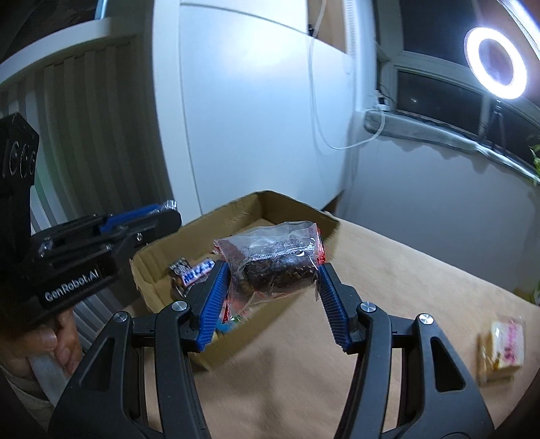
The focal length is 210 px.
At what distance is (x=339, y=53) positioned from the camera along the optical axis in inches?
18.05

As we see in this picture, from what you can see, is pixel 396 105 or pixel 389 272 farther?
pixel 396 105

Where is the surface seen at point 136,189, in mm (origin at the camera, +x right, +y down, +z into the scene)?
(-247, -44, 324)

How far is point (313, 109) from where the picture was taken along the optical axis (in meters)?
0.454

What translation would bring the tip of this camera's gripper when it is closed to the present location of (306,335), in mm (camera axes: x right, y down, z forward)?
(40, 103, 76)

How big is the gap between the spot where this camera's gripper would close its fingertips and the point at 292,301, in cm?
14.3

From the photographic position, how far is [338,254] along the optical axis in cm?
31.8

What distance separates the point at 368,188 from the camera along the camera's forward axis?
73.1 cm

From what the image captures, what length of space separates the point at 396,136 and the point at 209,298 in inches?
28.80

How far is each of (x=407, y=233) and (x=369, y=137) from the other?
0.388 m

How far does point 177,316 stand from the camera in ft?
0.215

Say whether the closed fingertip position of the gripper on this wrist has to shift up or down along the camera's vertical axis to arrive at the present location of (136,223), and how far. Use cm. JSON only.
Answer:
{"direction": "up", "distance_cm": 3.0}

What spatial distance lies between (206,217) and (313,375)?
0.848 ft

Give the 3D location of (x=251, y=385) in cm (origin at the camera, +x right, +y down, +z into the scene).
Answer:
(-1.9, 17.3, 15.5)

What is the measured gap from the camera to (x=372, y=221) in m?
0.771

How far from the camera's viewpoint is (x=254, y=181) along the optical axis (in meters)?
0.390

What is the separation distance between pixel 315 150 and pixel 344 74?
29.2cm

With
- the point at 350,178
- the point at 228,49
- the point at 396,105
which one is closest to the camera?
the point at 228,49

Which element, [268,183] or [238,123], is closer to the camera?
[238,123]

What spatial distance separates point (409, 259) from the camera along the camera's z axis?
29.0 cm

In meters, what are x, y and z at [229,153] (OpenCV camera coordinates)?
(-0.065, -0.095, 0.319)

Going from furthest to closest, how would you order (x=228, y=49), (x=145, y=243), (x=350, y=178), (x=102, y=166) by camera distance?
(x=350, y=178) → (x=102, y=166) → (x=228, y=49) → (x=145, y=243)

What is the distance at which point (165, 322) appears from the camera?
62 mm

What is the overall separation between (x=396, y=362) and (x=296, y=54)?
0.540 m

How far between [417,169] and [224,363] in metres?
0.744

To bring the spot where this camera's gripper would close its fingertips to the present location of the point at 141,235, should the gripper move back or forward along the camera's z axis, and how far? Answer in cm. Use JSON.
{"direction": "back", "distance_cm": 1.8}
